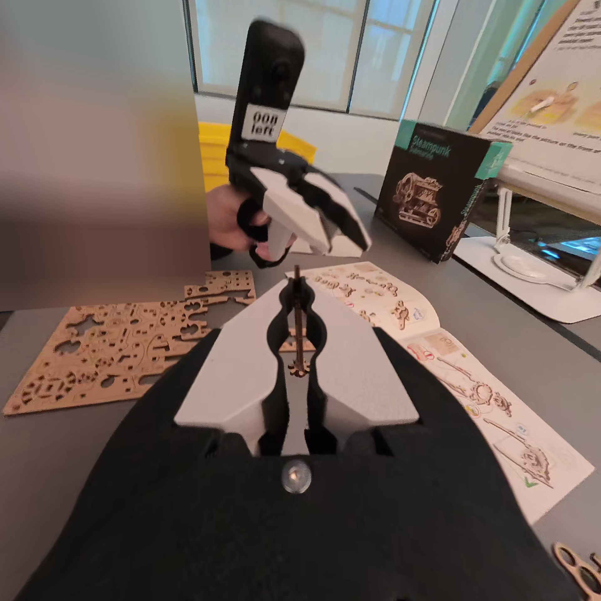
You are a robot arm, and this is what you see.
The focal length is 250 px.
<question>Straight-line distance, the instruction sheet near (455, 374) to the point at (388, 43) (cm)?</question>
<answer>about 348.6 cm</answer>
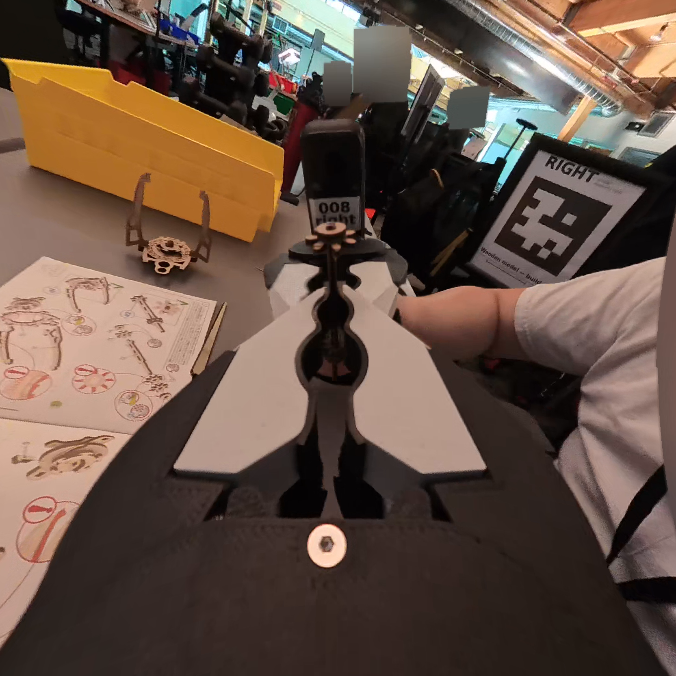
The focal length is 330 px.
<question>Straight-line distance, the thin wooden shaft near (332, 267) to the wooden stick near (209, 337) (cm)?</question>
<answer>about 18.6 cm</answer>
